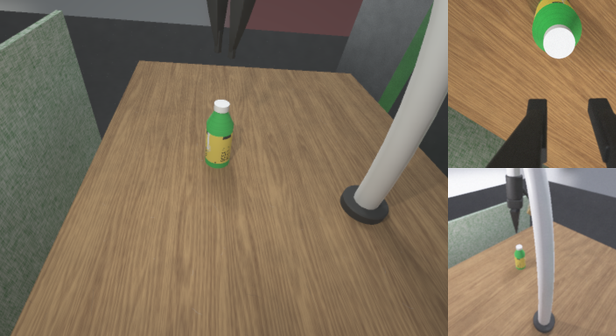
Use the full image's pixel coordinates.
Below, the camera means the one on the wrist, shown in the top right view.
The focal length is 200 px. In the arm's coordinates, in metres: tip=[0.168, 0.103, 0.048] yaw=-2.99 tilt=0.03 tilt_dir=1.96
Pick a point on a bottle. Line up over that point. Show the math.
Bottle: at (556, 32)
Where the gripper would land: (558, 47)
Error right in the picture ≈ -0.002 m
Error up in the picture ≈ 0.014 m
Picture right, in the arm's axes = (cos(yaw), sin(yaw)) = (cos(-2.99), sin(-2.99)) = (-0.989, -0.151)
Picture up, in the arm's axes = (-sin(yaw), cos(yaw)) = (0.151, -0.989)
Move = error right × picture right + error up × picture up = -0.002 × (-0.989, -0.151) + 0.014 × (0.151, -0.989) = (0.004, -0.014) m
Target = tip + move = (0.168, 0.103) + (0.004, -0.014) = (0.172, 0.089) m
Length of the move = √(0.004² + (-0.014)²) = 0.015 m
Lined up already (within 0.02 m)? 0.015 < 0.02, so yes
